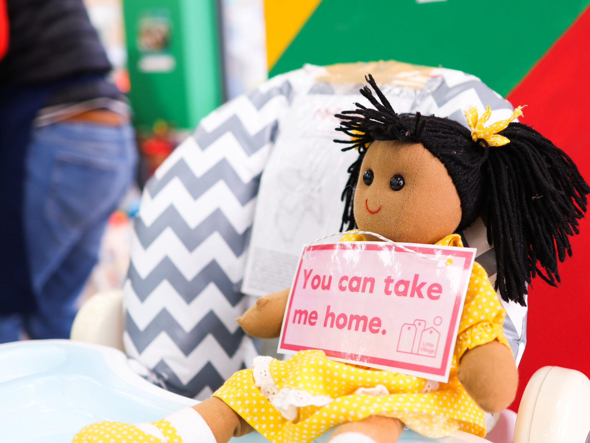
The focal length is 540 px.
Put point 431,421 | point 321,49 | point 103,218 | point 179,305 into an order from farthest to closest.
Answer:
point 103,218
point 321,49
point 179,305
point 431,421

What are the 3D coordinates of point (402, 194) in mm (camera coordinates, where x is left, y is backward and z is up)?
(-94, -471, 23)

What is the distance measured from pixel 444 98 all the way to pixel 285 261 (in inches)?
10.6

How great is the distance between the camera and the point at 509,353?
0.42 meters

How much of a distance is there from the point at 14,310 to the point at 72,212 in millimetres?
225

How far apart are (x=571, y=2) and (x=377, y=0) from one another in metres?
0.26

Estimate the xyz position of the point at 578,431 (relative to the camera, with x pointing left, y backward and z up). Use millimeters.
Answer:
(-232, -443, -171)

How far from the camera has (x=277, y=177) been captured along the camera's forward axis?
697 mm

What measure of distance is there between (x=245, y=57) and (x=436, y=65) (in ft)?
6.58

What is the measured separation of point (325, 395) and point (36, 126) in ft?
2.75

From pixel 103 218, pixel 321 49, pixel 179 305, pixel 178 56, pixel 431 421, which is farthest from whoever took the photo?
pixel 178 56

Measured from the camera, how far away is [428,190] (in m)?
0.47

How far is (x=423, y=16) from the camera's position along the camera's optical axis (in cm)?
75

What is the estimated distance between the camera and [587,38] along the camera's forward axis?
0.64m

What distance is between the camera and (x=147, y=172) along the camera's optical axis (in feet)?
8.33

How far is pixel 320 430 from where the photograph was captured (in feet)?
1.41

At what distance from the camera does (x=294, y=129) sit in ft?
2.32

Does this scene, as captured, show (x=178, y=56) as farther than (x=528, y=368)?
Yes

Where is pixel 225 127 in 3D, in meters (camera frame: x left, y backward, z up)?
(0.10, -0.74, 0.13)

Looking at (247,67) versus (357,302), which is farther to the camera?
(247,67)

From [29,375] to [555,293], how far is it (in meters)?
0.65

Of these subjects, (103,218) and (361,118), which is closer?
(361,118)

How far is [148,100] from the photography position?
2717 millimetres
